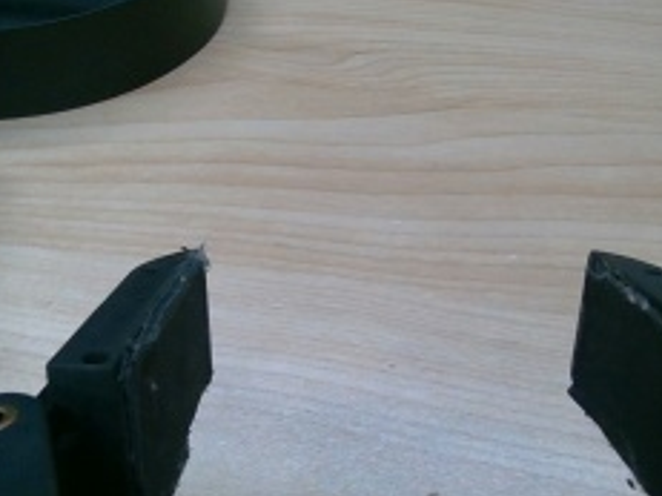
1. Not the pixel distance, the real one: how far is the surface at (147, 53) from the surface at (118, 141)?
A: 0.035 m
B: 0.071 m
A
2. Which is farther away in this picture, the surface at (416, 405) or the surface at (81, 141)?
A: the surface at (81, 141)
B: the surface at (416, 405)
A
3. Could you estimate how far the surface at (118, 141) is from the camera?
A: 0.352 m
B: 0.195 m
B
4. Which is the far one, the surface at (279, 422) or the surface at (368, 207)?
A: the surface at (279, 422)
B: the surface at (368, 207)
B
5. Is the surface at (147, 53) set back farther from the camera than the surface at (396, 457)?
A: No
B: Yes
B
